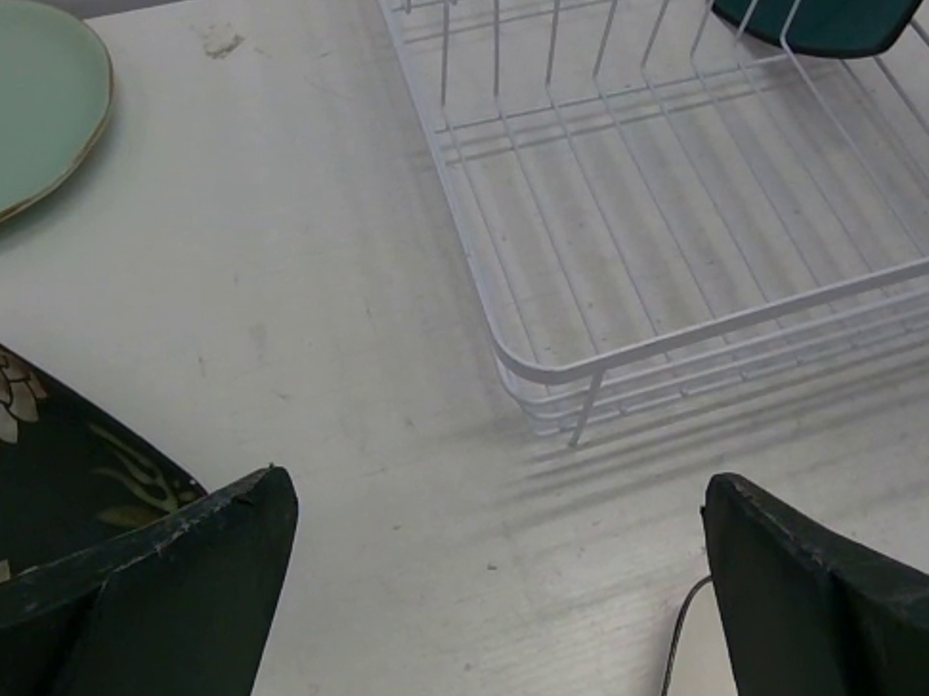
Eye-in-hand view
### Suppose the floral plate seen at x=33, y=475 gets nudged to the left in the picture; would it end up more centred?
No.

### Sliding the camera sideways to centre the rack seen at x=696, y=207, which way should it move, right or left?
Right.

